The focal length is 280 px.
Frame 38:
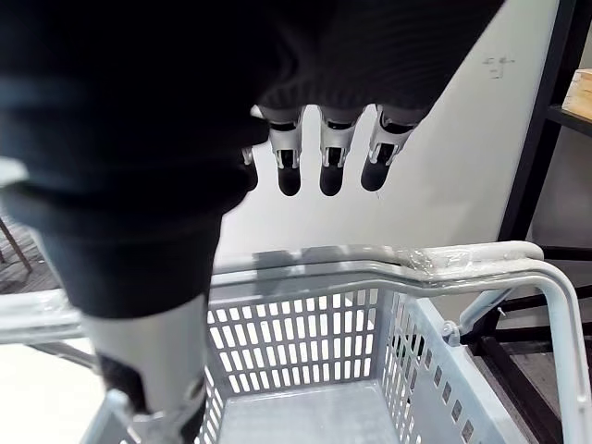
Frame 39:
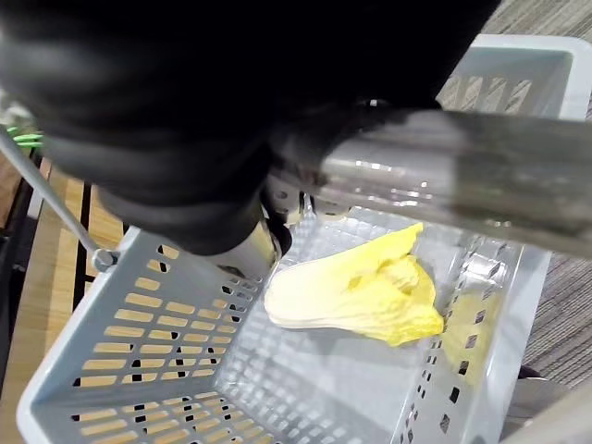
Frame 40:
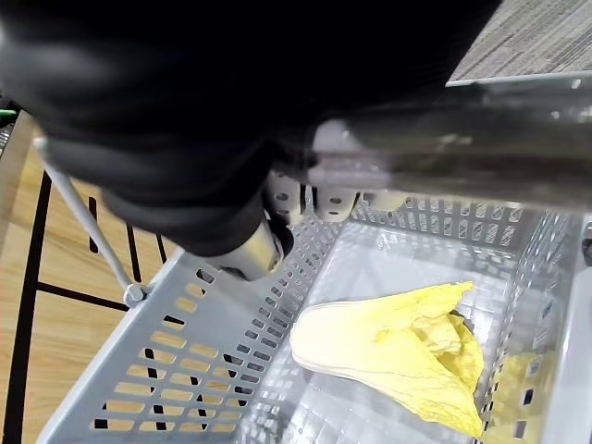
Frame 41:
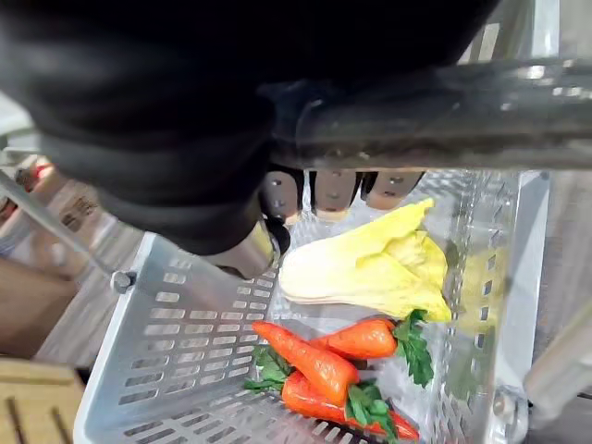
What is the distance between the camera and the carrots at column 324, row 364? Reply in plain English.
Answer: That's 295mm.
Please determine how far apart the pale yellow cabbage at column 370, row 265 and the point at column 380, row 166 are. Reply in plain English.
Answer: Just about 266mm.
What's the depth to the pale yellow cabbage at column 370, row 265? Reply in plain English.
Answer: Approximately 315mm.
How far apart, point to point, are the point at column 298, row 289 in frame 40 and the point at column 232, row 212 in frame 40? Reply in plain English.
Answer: Estimated: 267mm.
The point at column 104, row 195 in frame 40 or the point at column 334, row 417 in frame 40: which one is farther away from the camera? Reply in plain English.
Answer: The point at column 334, row 417 in frame 40 sits farther back.
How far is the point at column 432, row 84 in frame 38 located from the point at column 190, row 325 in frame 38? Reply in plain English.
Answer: Close to 92mm.
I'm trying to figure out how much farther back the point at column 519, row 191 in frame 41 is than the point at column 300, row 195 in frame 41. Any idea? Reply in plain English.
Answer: 59mm farther.
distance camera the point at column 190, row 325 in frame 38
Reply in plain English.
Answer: It's about 76mm away.
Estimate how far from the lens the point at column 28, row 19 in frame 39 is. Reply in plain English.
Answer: It's roughly 37mm from the lens.
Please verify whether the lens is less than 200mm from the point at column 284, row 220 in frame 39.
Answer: yes
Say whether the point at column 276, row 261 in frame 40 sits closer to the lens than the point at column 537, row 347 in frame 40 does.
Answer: yes
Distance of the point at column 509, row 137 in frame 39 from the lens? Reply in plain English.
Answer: 50mm, roughly.
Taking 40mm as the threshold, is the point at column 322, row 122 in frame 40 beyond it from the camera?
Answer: yes
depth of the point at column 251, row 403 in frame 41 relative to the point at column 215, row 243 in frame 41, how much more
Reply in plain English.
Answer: 237mm more distance.
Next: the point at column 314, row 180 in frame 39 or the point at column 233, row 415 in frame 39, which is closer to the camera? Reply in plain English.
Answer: Closer: the point at column 314, row 180 in frame 39
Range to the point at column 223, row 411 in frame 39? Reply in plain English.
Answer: Looks like 318mm.
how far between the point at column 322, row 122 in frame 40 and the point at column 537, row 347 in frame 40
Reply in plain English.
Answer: Around 168mm.
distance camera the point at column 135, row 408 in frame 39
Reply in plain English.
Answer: 260mm or so.
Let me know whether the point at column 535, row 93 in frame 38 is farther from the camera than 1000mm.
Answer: no
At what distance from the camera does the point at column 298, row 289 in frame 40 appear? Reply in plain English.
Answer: 327mm, roughly.
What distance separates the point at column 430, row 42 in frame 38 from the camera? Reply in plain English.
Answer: The camera is 62mm from the point at column 430, row 42 in frame 38.
